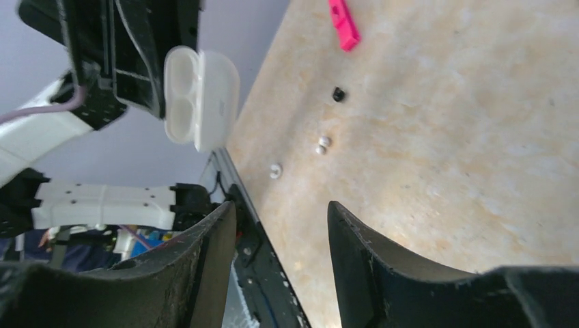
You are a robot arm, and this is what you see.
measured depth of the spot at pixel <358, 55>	0.442 m
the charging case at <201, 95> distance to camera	0.186 m
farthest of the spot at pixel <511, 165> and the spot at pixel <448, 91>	the spot at pixel <448, 91>
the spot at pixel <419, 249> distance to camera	0.302 m
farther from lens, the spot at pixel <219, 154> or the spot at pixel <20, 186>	the spot at pixel <219, 154>
